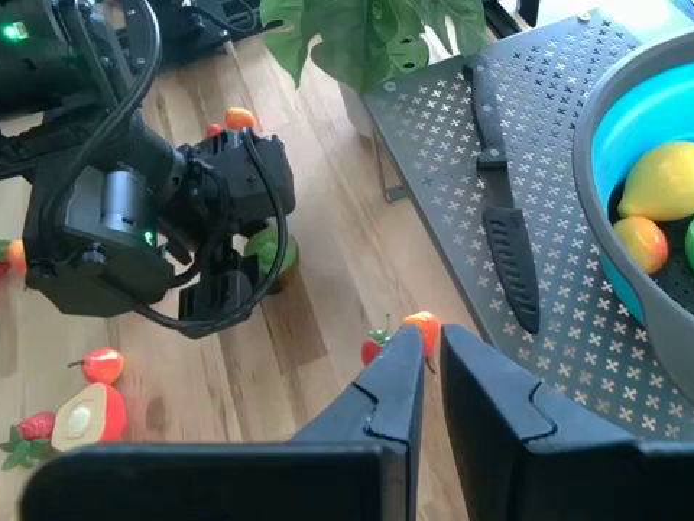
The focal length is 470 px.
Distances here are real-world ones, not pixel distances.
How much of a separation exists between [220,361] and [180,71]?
396 millimetres

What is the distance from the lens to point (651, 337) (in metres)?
0.161

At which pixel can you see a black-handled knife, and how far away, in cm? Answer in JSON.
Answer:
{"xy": [499, 204], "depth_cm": 28.7}

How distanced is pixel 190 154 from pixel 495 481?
12.74 inches

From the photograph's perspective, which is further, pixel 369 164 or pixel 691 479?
pixel 369 164

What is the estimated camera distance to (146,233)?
0.262 m

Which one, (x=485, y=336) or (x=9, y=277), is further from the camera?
(x=9, y=277)

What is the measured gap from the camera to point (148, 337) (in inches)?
17.51

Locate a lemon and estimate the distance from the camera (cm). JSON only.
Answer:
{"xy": [665, 178], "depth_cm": 23.5}

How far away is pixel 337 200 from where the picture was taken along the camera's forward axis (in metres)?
0.482

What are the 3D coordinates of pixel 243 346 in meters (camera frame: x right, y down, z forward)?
(-0.090, 0.076, 0.424)

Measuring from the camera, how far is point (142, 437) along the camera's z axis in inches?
15.81

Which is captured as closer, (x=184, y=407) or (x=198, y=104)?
(x=184, y=407)

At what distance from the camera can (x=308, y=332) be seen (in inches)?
16.54

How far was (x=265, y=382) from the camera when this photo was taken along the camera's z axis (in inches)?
15.96

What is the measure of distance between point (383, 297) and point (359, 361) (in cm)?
6.2

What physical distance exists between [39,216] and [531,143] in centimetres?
28.8

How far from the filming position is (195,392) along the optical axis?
1.352ft

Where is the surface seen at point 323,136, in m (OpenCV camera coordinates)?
(-0.025, -0.138, 0.526)
